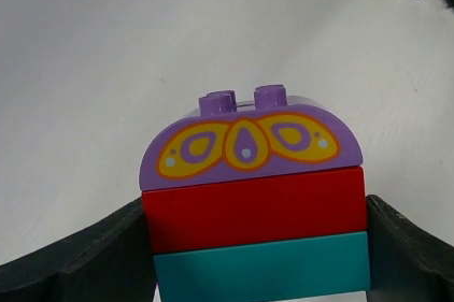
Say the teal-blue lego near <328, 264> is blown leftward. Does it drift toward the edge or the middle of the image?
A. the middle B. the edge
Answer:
A
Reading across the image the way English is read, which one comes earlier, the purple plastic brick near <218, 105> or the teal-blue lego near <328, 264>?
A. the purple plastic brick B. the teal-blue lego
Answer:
A
